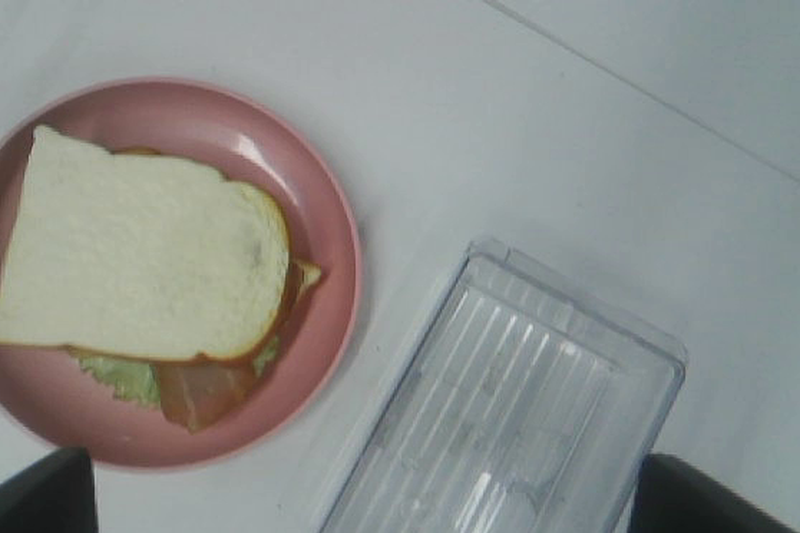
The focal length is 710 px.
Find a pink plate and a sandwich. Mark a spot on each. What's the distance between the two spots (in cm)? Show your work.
Pink plate: at (316, 199), depth ≈ 39.3 cm
Sandwich: at (138, 265), depth ≈ 33.8 cm
Gap in the image plane ≈ 8.9 cm
Depth gap = 39.3 - 33.8 = 5.5 cm
Distance = √(gap in the image plane² + depth gap²) = √(8.9² + 5.5²) = 10.5 cm
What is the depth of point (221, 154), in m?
0.40
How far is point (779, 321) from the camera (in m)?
0.44
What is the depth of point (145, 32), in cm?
40.1
